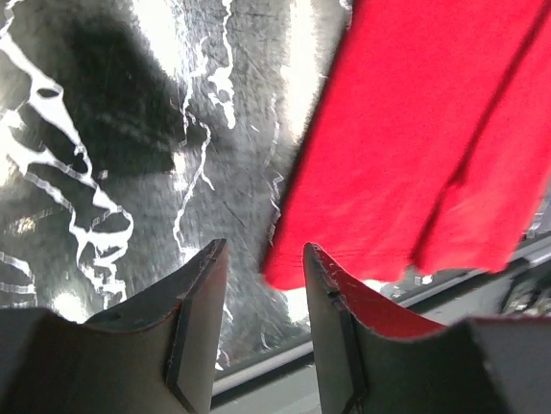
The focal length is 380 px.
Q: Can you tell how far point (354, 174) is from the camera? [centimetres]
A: 21.6 centimetres
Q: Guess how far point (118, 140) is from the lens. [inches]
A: 5.9 inches
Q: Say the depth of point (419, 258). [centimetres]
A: 28.6 centimetres
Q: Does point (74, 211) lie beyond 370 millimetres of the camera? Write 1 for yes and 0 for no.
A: 0
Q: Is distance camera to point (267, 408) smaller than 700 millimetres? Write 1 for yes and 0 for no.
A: 1
